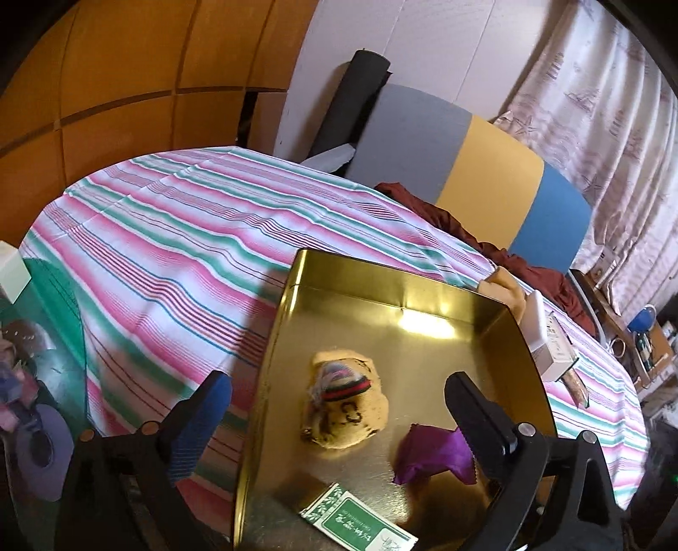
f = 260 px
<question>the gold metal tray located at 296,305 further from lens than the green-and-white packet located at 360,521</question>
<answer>yes</answer>
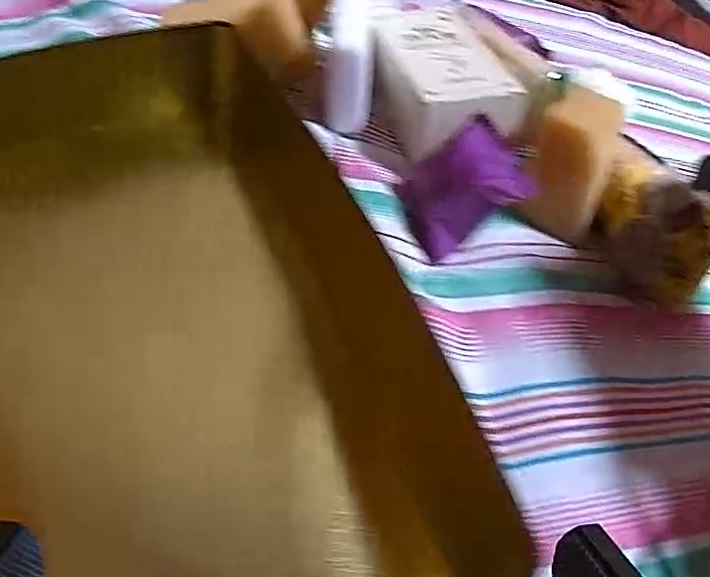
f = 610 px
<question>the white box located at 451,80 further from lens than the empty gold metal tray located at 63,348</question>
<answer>yes</answer>
